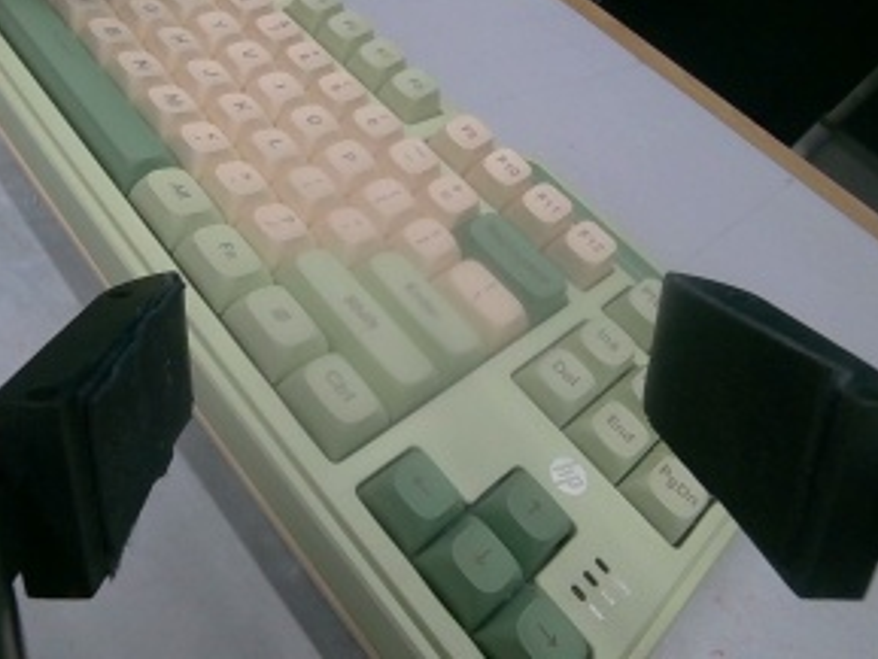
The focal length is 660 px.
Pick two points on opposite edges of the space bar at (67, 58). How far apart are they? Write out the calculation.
Physical size: about 1.7 cm
Endpoints: (41, 80), (83, 46)
Size in the image = sqrt((83 - 41)^2 + (80 - 46)^2) = 54 px
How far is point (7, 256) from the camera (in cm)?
18.1
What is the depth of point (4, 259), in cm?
18.0
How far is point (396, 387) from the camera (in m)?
0.159
